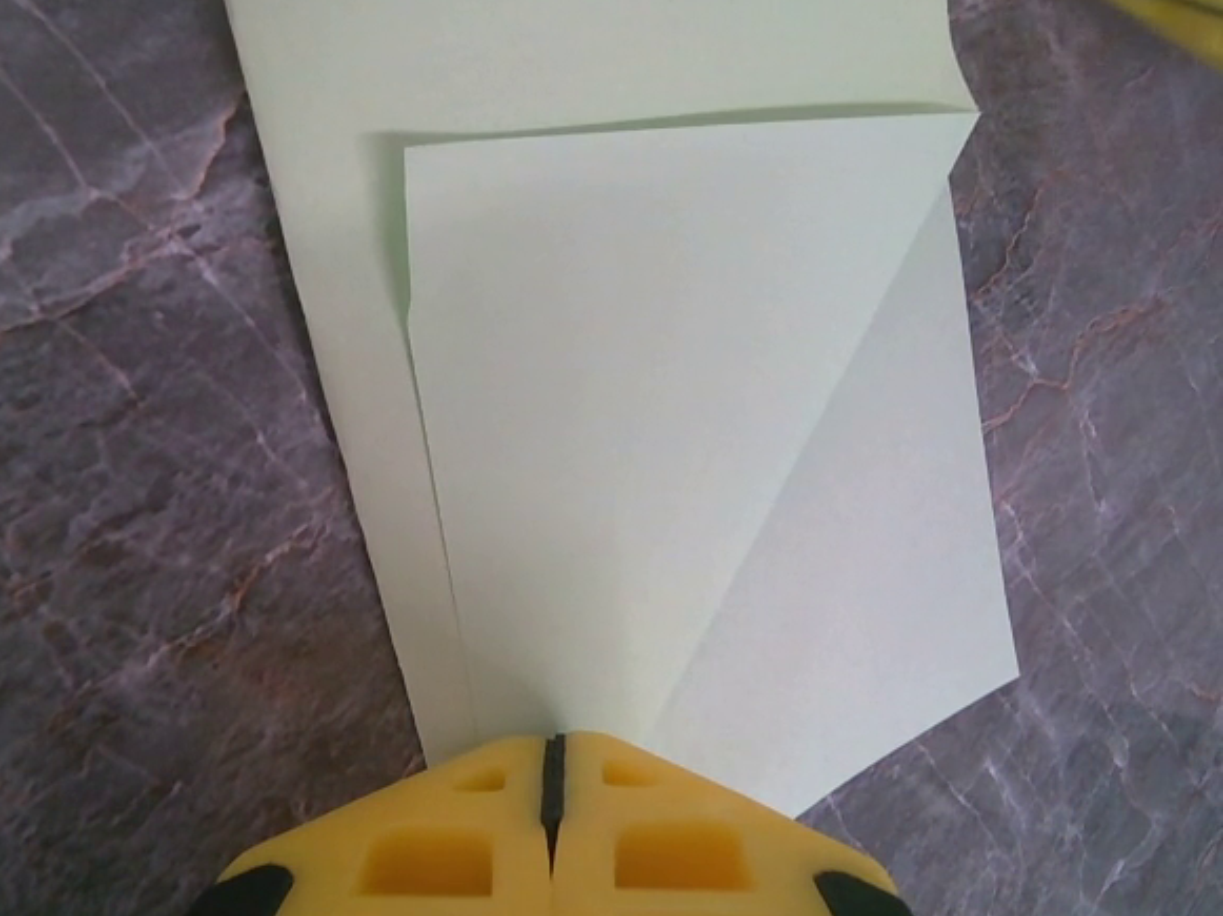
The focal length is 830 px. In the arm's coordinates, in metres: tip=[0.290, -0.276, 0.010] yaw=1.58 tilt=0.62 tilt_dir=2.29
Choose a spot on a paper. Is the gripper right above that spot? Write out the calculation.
Paper: pixel (373, 60)
Spot straight below the gripper: (543, 773)
Gap right in the picture: about -0.017 m
Gap up in the picture: about 0.076 m
Picture right, in the arm's axes = (cos(yaw), sin(yaw)) = (cos(1.58), sin(1.58)) = (-0.009, 1.000)
Picture up, in the arm's axes = (-sin(yaw), cos(yaw)) = (-1.000, -0.009)
Move = gap right * picture right + gap up * picture up = -0.017 * (-0.009, 1.000) + 0.076 * (-1.000, -0.009) = (-0.076, -0.018) m
Goal = tip + move = (0.290, -0.276) + (-0.076, -0.018) = (0.214, -0.294) m
Length of the move = sqrt((-0.076)^2 + (-0.018)^2) = 0.078 m
Lined up (within 0.02 m)? 0.078 >= 0.02, so no
